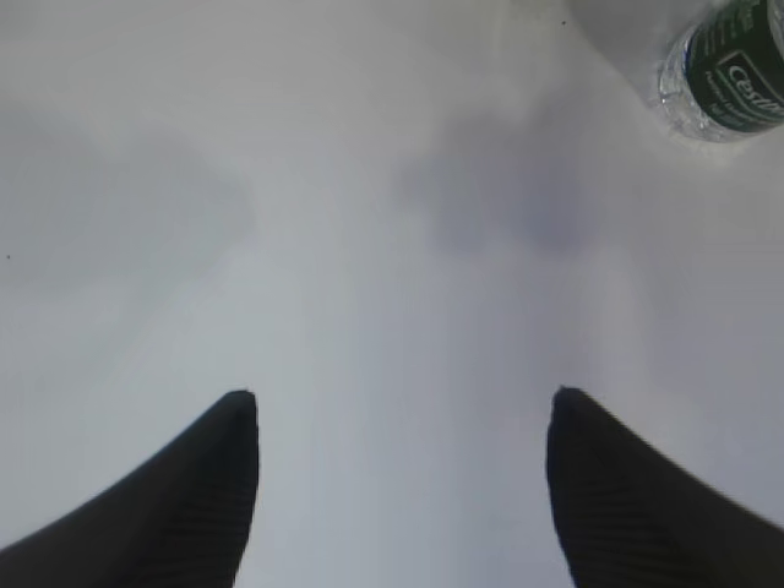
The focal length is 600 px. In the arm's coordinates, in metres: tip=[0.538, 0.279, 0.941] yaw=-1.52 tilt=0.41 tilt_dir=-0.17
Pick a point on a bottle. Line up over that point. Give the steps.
Bottle: pixel (723, 70)
Where the gripper would land: (366, 352)
Offset right in the image ≈ 0.142 m
Offset up in the image ≈ 0.119 m
Image right, in the arm's axes = (cos(yaw), sin(yaw)) = (cos(-1.52), sin(-1.52)) = (0.051, -0.999)
Image up, in the arm's axes = (-sin(yaw), cos(yaw)) = (0.999, 0.051)
Move = offset right × image right + offset up × image up = 0.142 × (0.051, -0.999) + 0.119 × (0.999, 0.051) = (0.126, -0.136) m
New position = tip + move = (0.538, 0.279) + (0.126, -0.136) = (0.664, 0.143) m
Distance to move = √(0.126² + (-0.136)²) = 0.185 m
Already lined up (within 0.02 m)? 0.185 ≥ 0.02, so no
